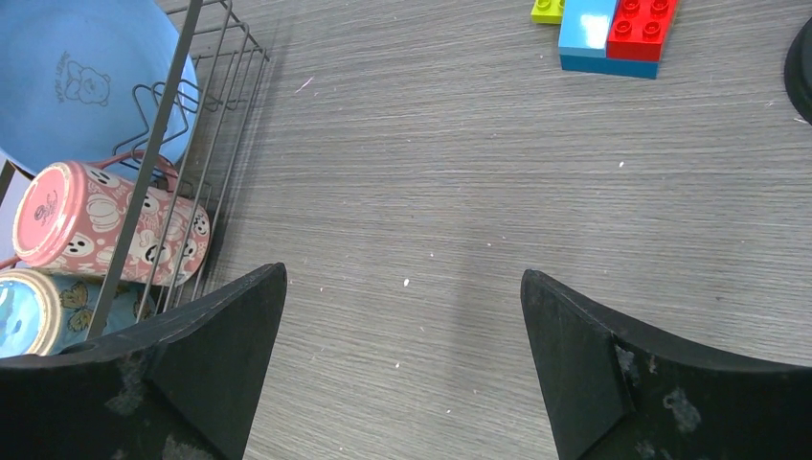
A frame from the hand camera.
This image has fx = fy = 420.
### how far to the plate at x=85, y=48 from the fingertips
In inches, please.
15.9 in.

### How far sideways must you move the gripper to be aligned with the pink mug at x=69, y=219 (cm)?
Left by 24.4 cm.

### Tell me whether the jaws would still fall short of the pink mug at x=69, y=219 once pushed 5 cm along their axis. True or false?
True.

